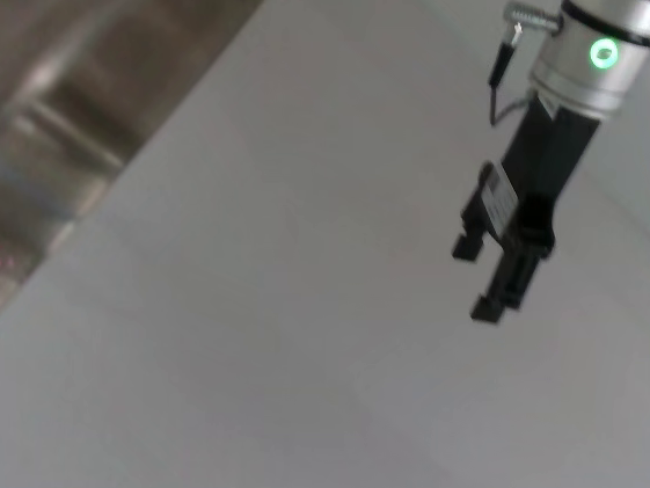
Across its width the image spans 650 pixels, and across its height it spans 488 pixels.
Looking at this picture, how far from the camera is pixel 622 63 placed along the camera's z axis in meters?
0.297

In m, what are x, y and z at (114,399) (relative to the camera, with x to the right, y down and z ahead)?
(-0.133, 0.098, 0.450)

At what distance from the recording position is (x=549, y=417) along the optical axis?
0.556 metres

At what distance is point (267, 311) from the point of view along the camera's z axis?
49.8 cm

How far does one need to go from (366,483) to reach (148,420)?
15.2cm

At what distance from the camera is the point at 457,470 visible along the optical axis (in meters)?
0.507

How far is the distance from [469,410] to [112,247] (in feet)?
0.935

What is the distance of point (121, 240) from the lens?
481 millimetres

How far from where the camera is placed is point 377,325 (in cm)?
52.3

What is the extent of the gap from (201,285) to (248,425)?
101 mm

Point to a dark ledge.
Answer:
(73, 119)

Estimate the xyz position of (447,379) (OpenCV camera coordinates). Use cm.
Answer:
(9.3, 10.3, 53.0)

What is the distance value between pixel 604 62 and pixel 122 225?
32.4cm

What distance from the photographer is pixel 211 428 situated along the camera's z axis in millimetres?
462

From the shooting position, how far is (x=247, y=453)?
0.464 metres
